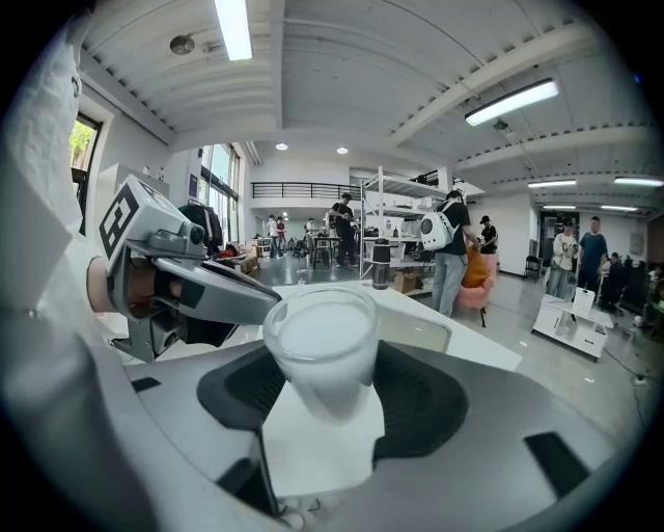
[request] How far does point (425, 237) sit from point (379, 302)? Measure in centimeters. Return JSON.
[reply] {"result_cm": 145.5}
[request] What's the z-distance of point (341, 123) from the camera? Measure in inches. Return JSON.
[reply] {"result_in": 81.4}
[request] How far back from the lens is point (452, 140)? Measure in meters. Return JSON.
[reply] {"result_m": 2.070}
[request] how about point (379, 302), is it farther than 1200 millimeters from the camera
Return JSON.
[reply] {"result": false}
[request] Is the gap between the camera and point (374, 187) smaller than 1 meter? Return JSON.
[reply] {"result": false}
